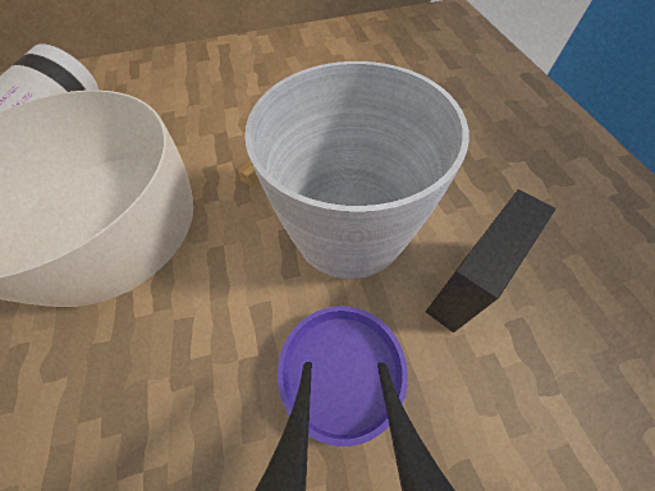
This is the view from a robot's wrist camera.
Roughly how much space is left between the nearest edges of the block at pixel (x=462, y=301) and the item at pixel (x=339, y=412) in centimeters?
2.9
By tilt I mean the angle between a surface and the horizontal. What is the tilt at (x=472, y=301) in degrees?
90
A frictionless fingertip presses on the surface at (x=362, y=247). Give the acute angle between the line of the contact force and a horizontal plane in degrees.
7
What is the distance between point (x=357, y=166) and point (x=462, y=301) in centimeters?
12.1
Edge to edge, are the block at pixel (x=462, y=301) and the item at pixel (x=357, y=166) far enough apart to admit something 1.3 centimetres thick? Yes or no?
yes
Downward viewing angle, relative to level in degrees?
60
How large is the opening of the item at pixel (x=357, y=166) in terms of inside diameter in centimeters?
9.9
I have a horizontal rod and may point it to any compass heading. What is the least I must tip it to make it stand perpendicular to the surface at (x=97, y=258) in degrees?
2
